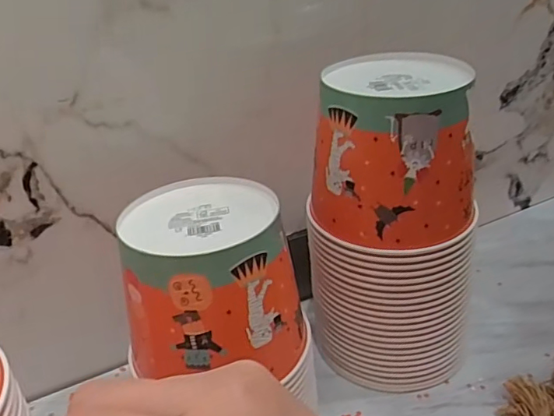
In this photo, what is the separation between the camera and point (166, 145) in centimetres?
52.8

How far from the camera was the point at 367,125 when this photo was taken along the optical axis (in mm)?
446

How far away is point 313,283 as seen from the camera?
0.56m

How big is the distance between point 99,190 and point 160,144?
0.245 feet

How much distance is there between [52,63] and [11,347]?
0.946 ft

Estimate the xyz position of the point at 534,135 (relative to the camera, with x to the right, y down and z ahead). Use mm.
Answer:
(380, -106, 783)

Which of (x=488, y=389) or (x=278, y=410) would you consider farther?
(x=488, y=389)

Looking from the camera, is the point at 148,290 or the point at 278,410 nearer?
the point at 278,410

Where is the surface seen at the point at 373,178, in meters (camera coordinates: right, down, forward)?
(0.080, -0.024, 0.440)

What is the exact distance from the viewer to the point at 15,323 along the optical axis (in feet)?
1.75

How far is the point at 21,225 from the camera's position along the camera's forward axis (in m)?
0.50

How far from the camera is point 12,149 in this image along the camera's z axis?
47.2 centimetres

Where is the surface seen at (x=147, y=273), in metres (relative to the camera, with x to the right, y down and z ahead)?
(-0.095, 0.048, 0.388)

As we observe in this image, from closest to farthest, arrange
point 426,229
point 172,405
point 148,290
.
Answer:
point 172,405, point 148,290, point 426,229

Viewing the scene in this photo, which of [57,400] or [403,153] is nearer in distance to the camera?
[403,153]

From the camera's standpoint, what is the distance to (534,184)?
0.83 metres

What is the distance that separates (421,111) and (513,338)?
324 millimetres

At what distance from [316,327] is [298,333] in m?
0.16

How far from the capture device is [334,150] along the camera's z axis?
1.494ft

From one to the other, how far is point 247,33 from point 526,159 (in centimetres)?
49.8

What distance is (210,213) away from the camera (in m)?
0.45

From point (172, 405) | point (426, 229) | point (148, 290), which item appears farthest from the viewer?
point (426, 229)

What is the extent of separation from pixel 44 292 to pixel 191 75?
0.862 ft
